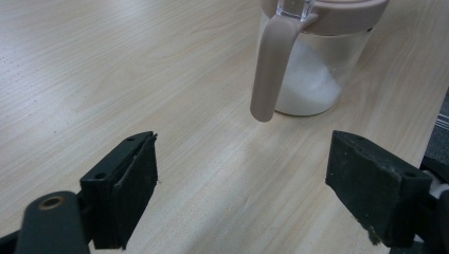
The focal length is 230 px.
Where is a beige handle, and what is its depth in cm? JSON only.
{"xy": [284, 28], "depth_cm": 12.1}
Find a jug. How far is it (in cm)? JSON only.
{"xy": [313, 33], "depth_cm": 13.6}
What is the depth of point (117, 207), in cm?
6.5
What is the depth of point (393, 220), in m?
0.066
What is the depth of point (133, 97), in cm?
21.2
